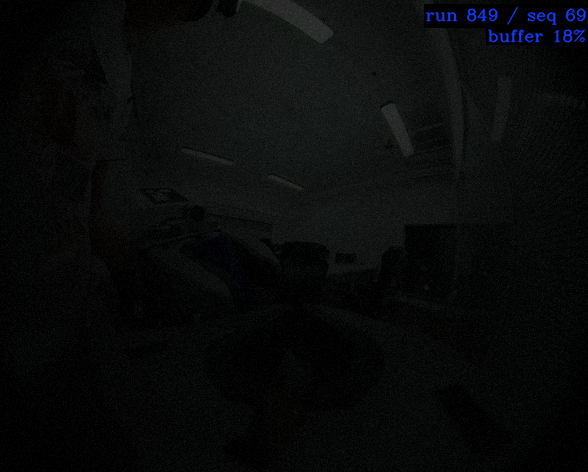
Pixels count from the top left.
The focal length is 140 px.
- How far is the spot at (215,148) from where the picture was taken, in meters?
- 3.7m
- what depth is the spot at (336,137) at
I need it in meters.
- 3.0m
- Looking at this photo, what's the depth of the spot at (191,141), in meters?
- 3.3m
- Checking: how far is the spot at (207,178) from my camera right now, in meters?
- 4.3m
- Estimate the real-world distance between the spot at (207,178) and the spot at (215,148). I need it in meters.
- 1.1m
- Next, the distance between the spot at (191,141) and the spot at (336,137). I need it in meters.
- 4.2m
